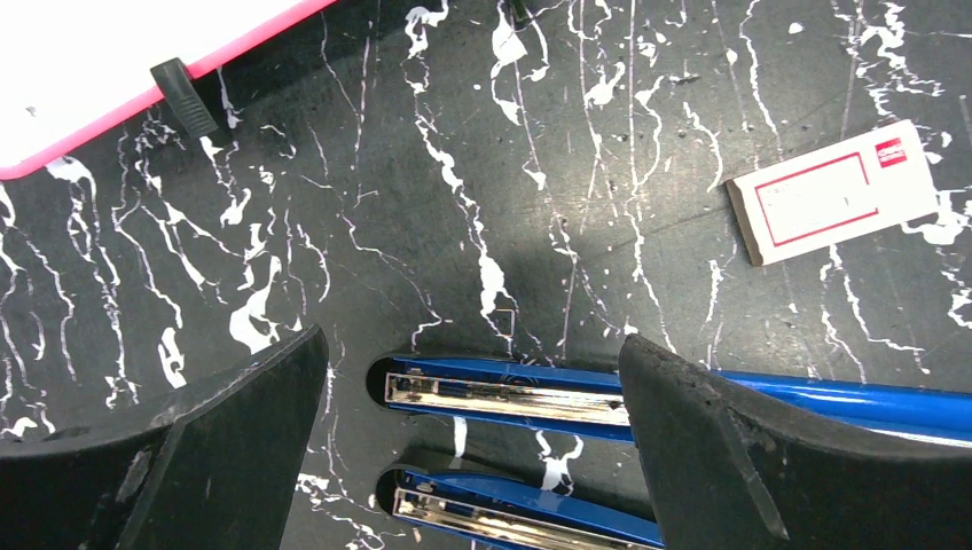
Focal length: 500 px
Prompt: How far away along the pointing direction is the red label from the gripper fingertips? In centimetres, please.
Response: about 8.0 cm

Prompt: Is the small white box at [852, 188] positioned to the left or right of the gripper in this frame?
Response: right

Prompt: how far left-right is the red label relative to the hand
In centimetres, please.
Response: right: 16.7 cm

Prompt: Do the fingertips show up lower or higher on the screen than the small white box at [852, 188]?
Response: lower

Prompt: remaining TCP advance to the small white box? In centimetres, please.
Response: about 7.3 cm

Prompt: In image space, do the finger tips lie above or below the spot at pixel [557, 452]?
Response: above

